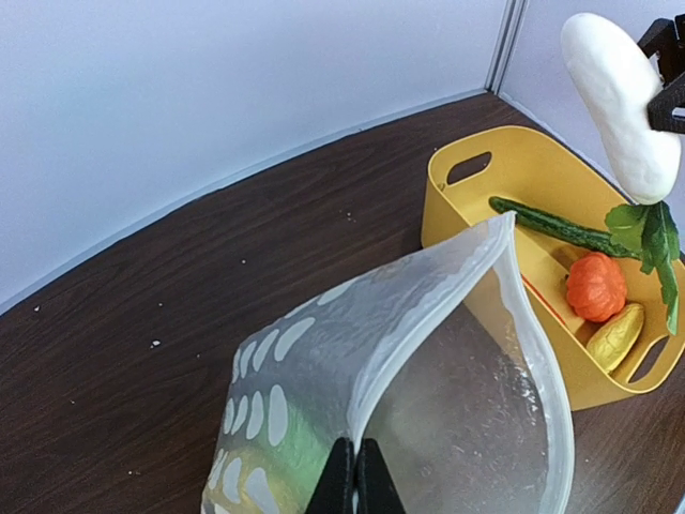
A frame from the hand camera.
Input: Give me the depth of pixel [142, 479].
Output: 26.5 cm
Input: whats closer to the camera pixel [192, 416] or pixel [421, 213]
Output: pixel [192, 416]
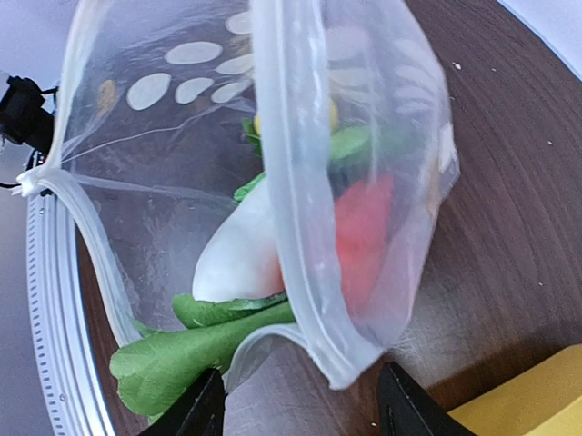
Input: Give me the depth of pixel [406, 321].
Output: 23.3 cm
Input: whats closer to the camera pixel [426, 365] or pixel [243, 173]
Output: pixel [426, 365]
